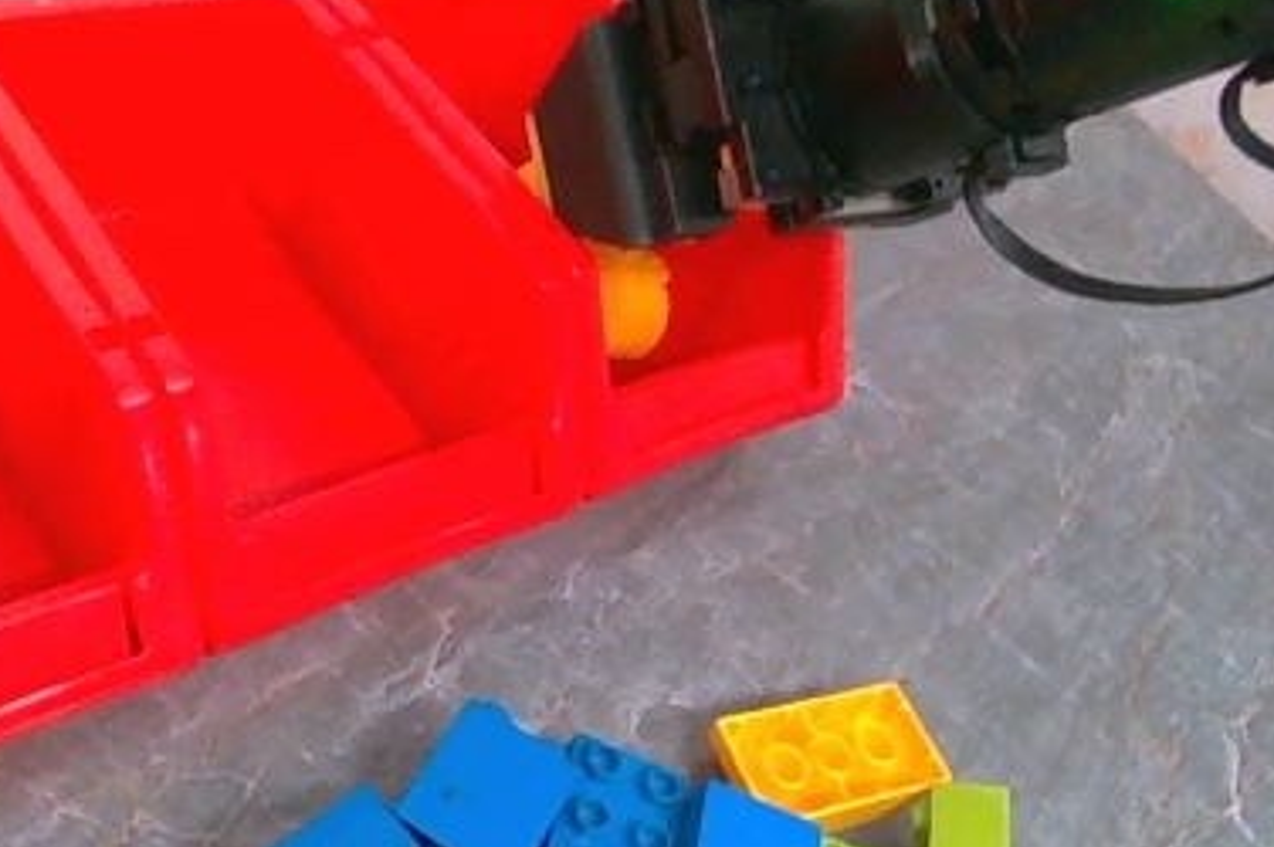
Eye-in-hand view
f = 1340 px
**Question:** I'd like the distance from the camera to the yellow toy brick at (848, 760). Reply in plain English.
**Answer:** 36.1 cm from the camera.

